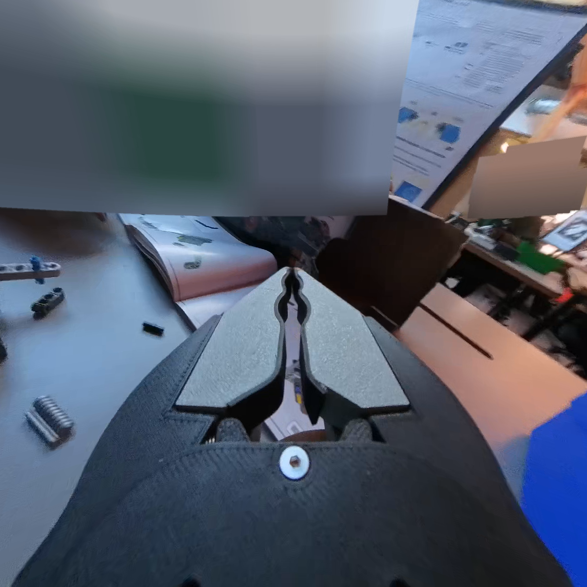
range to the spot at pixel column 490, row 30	38 centimetres
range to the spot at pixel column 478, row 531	4 centimetres
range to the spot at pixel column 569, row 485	16 centimetres
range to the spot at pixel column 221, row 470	5 centimetres
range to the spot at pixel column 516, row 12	38 centimetres
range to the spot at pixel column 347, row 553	4 centimetres
